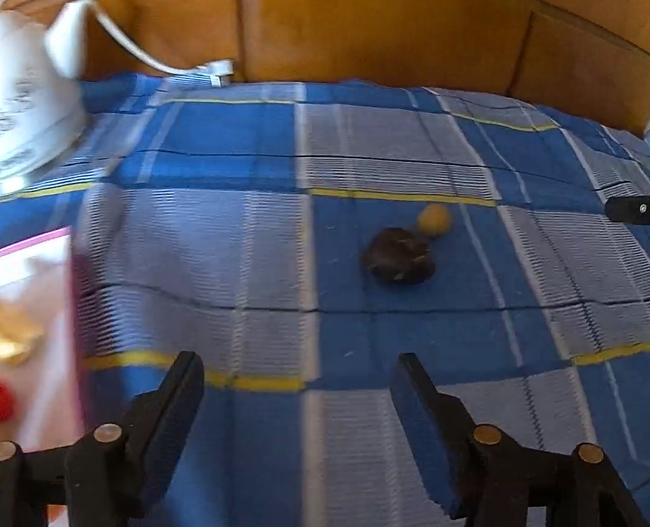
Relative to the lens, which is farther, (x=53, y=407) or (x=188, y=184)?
(x=188, y=184)

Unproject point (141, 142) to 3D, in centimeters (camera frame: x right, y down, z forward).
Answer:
(-17.6, -11.8, 32.1)

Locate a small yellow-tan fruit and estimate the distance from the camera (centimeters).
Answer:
(434,221), 26.9 centimeters

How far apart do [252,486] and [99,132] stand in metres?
0.38

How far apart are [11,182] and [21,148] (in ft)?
0.13

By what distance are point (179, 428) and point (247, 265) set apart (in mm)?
163

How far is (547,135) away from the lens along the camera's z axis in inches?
16.16

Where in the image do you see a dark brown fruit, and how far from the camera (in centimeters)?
[398,255], 23.3 centimeters

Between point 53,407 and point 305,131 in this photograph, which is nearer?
point 53,407

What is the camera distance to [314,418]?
18.2cm

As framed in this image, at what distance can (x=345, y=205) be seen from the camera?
29.0 centimetres

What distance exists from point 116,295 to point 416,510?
20.1 centimetres

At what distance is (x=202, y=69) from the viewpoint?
39.1 cm

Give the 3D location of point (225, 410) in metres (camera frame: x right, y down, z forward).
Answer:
(-0.049, 0.075, 0.176)

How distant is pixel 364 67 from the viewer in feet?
1.48

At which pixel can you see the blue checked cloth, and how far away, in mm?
[236,224], 264 mm

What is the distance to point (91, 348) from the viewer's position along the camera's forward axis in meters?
0.18

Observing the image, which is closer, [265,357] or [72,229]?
[265,357]

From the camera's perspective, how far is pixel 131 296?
0.20 metres

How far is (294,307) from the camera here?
0.23 meters

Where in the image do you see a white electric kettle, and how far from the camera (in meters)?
(3, 114), 0.224 meters
